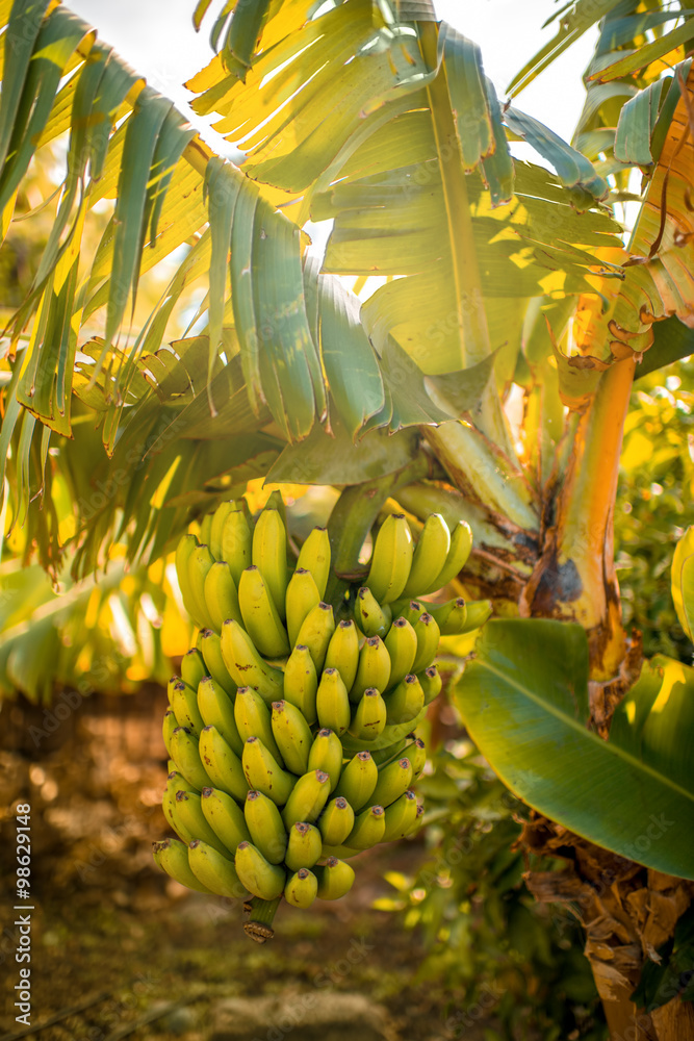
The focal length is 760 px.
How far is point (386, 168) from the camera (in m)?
1.09
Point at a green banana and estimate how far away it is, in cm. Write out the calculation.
Position in the image: (272, 556)
Edge pixels: (266, 509), (281, 620)
Span in pixels = sqrt((281 - 266)^2 + (620 - 509)^2) = 112 px
Actual span: about 14.9 cm
Distance from the camera = focal length * actual span / span in pixels = 760 * 14.9 / 112 = 101.1 cm
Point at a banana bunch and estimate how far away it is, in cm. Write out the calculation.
Position in the image: (301, 705)
Edge pixels: (248, 933), (391, 514)
Span in pixels = sqrt((391 - 248)^2 + (933 - 514)^2) = 443 px
Actual span: about 54.5 cm
Distance from the camera = focal length * actual span / span in pixels = 760 * 54.5 / 443 = 93.5 cm
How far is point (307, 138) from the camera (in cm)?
96.1
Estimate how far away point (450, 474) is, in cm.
119.6
